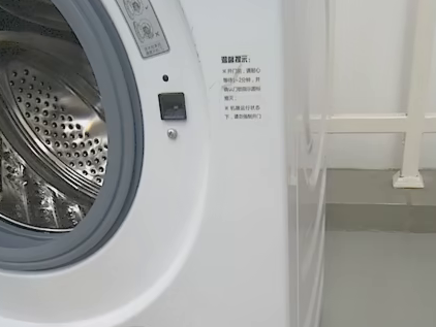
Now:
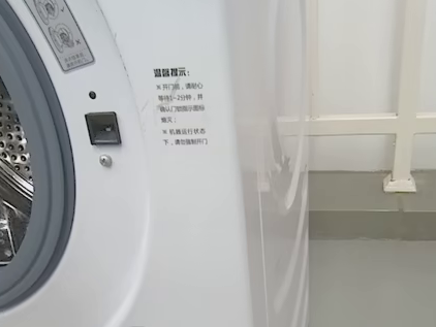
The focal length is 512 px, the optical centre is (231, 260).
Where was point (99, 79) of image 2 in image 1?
[173, 65]
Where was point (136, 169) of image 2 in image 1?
[198, 141]
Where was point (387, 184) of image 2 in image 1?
[397, 180]
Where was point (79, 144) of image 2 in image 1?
[150, 120]
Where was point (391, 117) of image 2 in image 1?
[401, 116]
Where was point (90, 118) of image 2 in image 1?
[162, 97]
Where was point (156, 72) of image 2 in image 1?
[223, 59]
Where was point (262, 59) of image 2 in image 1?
[302, 52]
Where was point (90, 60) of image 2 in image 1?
[166, 49]
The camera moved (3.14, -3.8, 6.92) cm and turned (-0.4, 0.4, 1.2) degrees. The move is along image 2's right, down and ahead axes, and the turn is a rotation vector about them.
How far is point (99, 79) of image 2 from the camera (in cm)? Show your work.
In image 1: (173, 65)
Lens distortion: small
With the camera's turn undone = (173, 65) rotated by (0.4, -0.4, -1.2) degrees = (165, 62)
Shift in x = 165 - 99 = 66 px
Pixels from centre = 165 - 231 = -66 px
Depth = (focal length * move right - pixels from centre * move ahead) / shift = (512 * 3.14 - (-66) * 6.92) / 66 = (1607.68 - (-456.72)) / 66 = 2064.4 / 66 = 31.3 cm
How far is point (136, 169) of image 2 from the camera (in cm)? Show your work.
In image 1: (198, 141)
Lens distortion: small
With the camera's turn undone = (198, 141) rotated by (0.4, -0.4, -1.2) degrees = (192, 138)
Shift in x = 192 - 136 = 56 px
Pixels from centre = 192 - 231 = -39 px
Depth = (focal length * move right - pixels from centre * move ahead) / shift = (512 * 3.14 - (-39) * 6.92) / 56 = (1607.68 - (-269.88)) / 56 = 1877.56 / 56 = 33.5 cm
